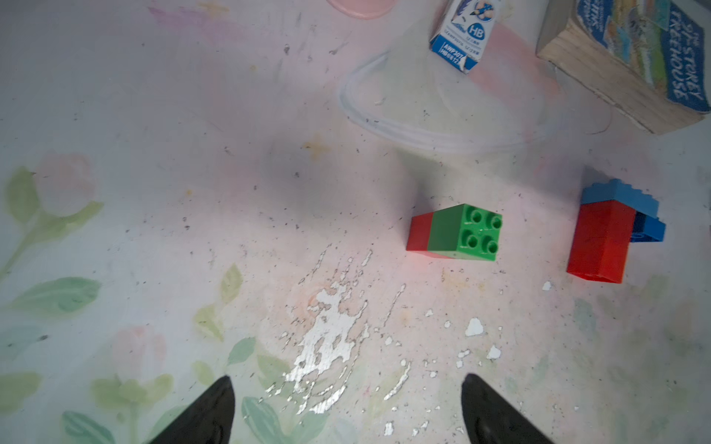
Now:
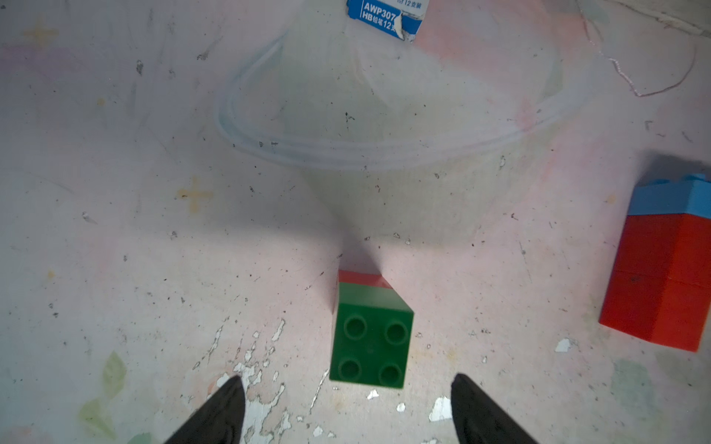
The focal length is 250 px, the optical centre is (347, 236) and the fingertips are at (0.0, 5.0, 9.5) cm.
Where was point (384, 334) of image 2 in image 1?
[491, 224]
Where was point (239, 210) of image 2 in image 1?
[347, 164]
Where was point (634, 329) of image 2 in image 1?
[587, 271]
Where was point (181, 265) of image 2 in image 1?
[299, 198]
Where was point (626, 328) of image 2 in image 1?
[582, 272]
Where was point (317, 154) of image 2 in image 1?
[403, 133]
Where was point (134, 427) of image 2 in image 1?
[242, 332]
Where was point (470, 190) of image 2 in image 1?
[496, 174]
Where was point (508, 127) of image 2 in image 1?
[518, 138]
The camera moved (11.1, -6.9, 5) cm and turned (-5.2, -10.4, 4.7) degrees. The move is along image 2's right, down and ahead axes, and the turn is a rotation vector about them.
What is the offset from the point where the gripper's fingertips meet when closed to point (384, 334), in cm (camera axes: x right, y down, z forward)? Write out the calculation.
Same point in image 1: (491, 224)
Lens distortion: small
With the camera's turn undone = (491, 224) rotated by (5.2, 10.4, -4.7) degrees = (559, 182)
Disparity in x = 559 − 384 = 175 px
Pixels from centre = 559 − 347 = 212 px
Depth = (focal length × move right − pixels from centre × move ahead) ÷ disparity = (250 × 11.1 − 212 × 5) ÷ 175 = (2775 − 1060) ÷ 175 = 1715 ÷ 175 = 9.8 cm
Right of the camera ≈ 1.4 cm
Down from the camera ≈ 3.6 cm
Offset = (right, down, depth) − fingertips = (1.4, 3.6, 9.8) − (0.0, 5.0, 9.5) = (1.4, -1.4, 0.3) cm
Would closing now pinch that exact spot? maybe
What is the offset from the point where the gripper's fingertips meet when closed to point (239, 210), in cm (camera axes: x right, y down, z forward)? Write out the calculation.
Same point in image 1: (347, 164)
Lens distortion: small
With the camera's turn undone = (347, 164) rotated by (5.2, 10.4, -4.7) degrees = (386, 136)
Disparity in x = 386 − 239 = 147 px
Pixels from centre = 386 − 347 = 39 px
Depth = (focal length × move right − pixels from centre × move ahead) ÷ disparity = (250 × 11.1 − 39 × 5) ÷ 147 = (2775 − 195) ÷ 147 = 2580 ÷ 147 = 17.6 cm
Right of the camera = (x − centre x) × depth ÷ focal length = (239 − 347) × 17.6 ÷ 250 = -7.6 cm
Down from the camera = (y − centre y) × depth ÷ focal length = (210 − 236) × 17.6 ÷ 250 = -1.8 cm
Offset = (right, down, depth) − fingertips = (-7.6, -1.8, 17.6) − (0.0, 5.0, 9.5) = (-7.6, -6.8, 8.1) cm
Would closing now pinch that exact spot? no
